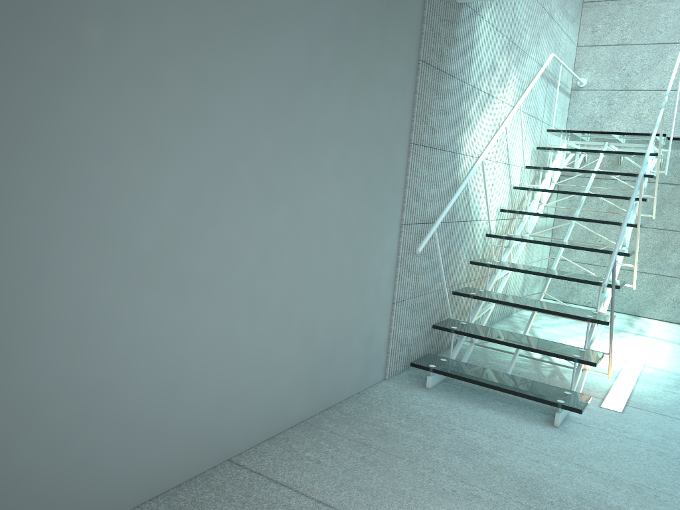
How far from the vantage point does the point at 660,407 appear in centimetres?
301

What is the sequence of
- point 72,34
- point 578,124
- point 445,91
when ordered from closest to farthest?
point 72,34
point 445,91
point 578,124

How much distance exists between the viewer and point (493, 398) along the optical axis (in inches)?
115

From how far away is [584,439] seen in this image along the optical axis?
8.27 ft

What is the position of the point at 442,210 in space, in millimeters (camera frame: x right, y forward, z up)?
(586, 3362, 140)

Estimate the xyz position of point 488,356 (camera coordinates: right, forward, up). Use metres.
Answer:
(0.92, 3.63, -0.75)

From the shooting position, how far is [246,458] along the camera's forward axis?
6.84ft

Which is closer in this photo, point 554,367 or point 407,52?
point 407,52

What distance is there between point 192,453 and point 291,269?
722mm

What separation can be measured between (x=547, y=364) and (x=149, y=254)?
8.95 ft

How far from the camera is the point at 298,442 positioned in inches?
88.4

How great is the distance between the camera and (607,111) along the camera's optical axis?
213 inches

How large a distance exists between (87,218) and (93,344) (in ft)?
1.11

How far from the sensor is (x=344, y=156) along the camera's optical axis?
244cm

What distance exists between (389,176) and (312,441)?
1.24 meters

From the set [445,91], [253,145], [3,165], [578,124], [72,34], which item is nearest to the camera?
[3,165]

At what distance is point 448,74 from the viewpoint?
318cm

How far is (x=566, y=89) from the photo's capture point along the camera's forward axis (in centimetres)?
541

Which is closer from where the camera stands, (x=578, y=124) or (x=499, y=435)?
(x=499, y=435)

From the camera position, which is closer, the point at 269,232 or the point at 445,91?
the point at 269,232

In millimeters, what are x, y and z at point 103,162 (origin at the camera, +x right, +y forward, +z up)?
(-600, 1491, 183)

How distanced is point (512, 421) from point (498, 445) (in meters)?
0.30

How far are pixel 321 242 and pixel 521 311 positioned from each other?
321 centimetres
